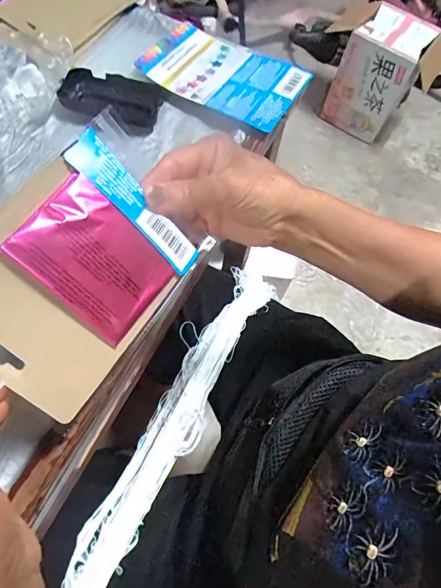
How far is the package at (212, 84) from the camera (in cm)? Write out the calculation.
Edge pixels: (153, 46), (292, 105)
Physical size ~ 17.8 cm
Size in pixels = sqrt((292 - 153)**2 + (105 - 46)**2) = 151 px
Focal length ~ 400 px
Depth = focal length * physical size / size in pixels = 400 * 17.8 / 151 = 47.2 cm
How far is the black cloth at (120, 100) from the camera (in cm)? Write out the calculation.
Edge pixels: (62, 79), (157, 116)
Physical size ~ 11.4 cm
Size in pixels = sqrt((157 - 62)**2 + (116 - 79)**2) = 102 px
Depth = focal length * physical size / size in pixels = 400 * 11.4 / 102 = 44.7 cm
